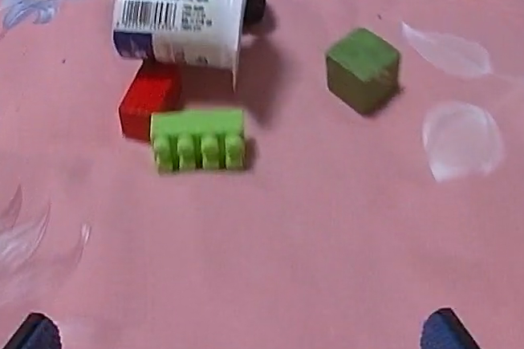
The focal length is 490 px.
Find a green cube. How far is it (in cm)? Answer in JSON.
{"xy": [360, 70], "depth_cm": 23.7}
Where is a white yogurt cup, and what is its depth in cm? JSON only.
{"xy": [181, 17], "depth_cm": 21.5}
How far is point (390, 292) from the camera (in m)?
0.193
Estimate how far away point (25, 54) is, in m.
0.270
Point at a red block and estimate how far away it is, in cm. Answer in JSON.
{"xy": [147, 98], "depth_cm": 23.6}
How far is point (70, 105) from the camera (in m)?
0.252
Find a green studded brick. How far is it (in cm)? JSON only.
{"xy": [200, 139], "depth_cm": 22.5}
